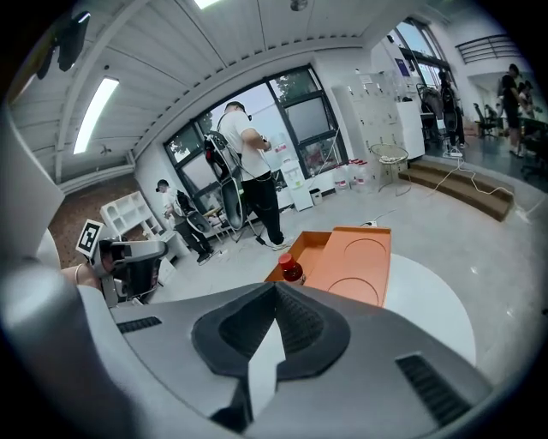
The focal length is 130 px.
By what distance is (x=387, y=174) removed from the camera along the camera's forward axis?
1.769 m

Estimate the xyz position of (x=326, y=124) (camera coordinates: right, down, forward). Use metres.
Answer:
(1.009, -1.914, 2.174)

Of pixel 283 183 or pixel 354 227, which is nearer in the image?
pixel 354 227

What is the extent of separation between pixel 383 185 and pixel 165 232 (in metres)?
4.536

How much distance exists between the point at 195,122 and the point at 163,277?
326.9 centimetres

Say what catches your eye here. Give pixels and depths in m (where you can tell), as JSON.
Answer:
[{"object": "person", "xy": [248, 162]}, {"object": "bottle", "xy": [290, 268], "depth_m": 0.252}]

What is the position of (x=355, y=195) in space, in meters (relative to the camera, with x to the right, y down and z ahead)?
(1.317, -0.390, 1.939)

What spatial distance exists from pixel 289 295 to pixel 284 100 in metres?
3.023

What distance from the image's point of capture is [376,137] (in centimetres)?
155.8

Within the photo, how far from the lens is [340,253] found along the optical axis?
25.0cm

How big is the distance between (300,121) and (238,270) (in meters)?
2.827

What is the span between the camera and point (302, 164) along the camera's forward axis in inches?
96.93

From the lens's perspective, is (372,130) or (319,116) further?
(319,116)

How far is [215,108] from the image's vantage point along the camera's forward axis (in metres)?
2.041

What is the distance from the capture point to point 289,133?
2233mm

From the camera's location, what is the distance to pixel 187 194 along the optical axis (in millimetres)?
2744

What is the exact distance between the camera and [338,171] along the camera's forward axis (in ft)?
6.960

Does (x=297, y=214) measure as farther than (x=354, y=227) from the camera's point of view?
Yes
